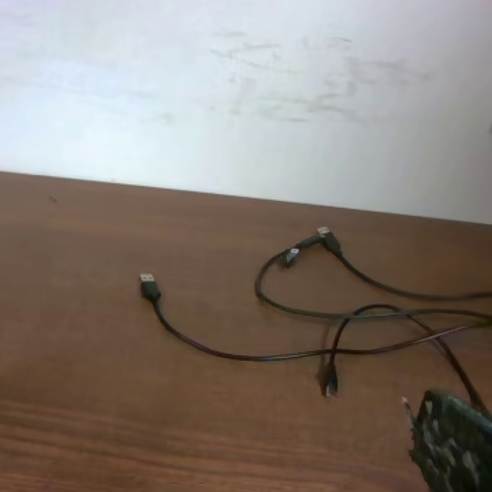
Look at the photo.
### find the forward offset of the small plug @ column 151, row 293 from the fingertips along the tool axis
~27.7 cm

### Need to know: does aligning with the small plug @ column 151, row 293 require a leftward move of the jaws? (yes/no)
yes

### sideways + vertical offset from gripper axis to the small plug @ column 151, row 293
5.2 cm left / 13.5 cm down

